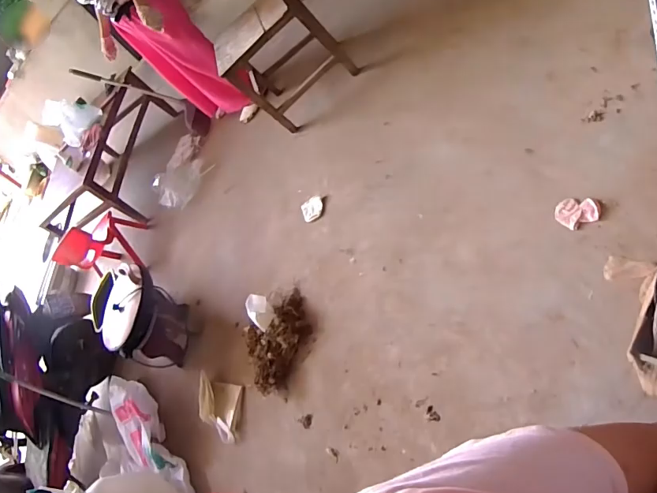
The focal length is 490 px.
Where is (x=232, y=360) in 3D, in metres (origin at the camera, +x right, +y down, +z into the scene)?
(-0.384, 0.420, 1.793)

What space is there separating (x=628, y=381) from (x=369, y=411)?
73.3 cm

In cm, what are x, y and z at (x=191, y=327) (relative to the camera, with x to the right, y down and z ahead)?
(-60.7, 34.2, 202.3)

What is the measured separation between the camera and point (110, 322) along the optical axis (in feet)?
6.21

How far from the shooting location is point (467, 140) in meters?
1.57

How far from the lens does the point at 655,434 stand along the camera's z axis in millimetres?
272

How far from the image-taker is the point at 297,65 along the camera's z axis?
259.8 cm

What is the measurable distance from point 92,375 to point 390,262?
1.76m

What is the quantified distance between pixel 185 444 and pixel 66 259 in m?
1.18

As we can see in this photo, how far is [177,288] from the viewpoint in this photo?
230.1 centimetres

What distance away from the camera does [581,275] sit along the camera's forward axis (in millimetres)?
1133

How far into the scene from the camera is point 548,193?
1.28 m

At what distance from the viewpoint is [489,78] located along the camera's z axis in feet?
5.35

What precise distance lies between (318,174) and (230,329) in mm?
710

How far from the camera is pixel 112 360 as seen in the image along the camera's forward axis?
219.2 cm

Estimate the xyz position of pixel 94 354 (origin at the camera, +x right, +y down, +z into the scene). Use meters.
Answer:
(-1.229, 0.537, 2.223)
